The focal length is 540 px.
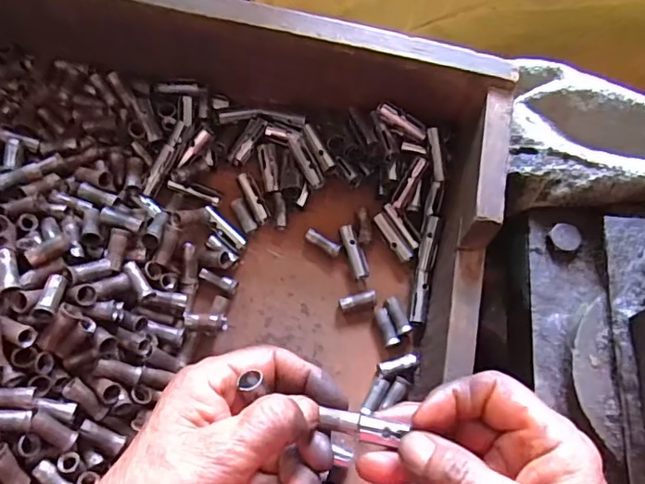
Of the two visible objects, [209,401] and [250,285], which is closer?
[209,401]

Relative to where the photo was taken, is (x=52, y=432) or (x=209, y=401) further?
(x=52, y=432)

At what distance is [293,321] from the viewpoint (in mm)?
357

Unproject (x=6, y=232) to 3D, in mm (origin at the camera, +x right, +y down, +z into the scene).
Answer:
(-173, -5, 298)

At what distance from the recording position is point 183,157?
14.39 inches

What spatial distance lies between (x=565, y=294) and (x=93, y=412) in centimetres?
28.4

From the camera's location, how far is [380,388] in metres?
0.337

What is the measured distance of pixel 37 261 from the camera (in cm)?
29.5

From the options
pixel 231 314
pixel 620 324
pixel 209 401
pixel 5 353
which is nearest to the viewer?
pixel 209 401

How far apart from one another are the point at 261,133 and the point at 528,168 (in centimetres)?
18.1

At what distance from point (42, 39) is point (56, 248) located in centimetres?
17.3

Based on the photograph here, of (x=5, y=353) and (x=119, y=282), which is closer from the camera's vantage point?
(x=5, y=353)

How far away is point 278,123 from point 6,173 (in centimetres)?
17.4

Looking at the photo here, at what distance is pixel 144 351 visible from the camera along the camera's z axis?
310mm

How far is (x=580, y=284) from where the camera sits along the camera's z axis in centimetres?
33.9

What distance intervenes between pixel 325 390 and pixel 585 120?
9.78 inches

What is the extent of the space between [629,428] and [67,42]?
0.431 meters

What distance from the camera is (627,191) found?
0.333 m

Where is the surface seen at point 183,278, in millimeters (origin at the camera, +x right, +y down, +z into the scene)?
(-88, 23, 347)

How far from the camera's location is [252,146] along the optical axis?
0.381 meters

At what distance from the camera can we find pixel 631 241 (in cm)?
32.8

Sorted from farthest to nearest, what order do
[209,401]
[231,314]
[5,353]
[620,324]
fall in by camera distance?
[231,314]
[620,324]
[5,353]
[209,401]

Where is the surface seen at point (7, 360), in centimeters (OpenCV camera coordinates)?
(-15.9, 6.0, 27.5)
